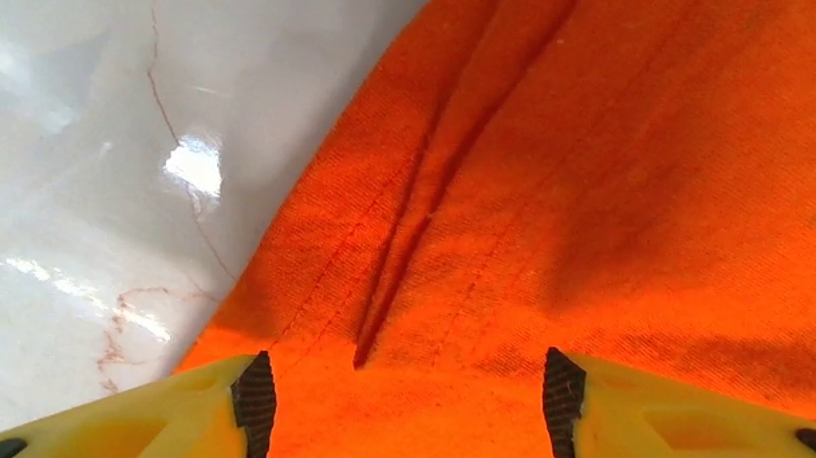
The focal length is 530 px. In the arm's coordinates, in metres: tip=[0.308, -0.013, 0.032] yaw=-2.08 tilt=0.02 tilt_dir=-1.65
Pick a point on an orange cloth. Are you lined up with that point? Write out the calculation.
Orange cloth: at (578, 161)
Spot straight below the gripper: (406, 343)
Gap right in the picture ≈ 0.029 m
Gap up in the picture ≈ 0.036 m
Picture right, in the arm's axes = (cos(yaw), sin(yaw)) = (cos(-2.08), sin(-2.08)) = (-0.487, -0.873)
Picture up, in the arm's axes = (-sin(yaw), cos(yaw)) = (0.873, -0.487)
Move = gap right × picture right + gap up × picture up = 0.029 × (-0.487, -0.873) + 0.036 × (0.873, -0.487) = (0.017, -0.043) m
Target = tip + move = (0.308, -0.013) + (0.017, -0.043) = (0.325, -0.056) m
Distance to move = √(0.017² + (-0.043)²) = 0.046 m
Lined up (within 0.02 m)? 0.046 ≥ 0.02, so no
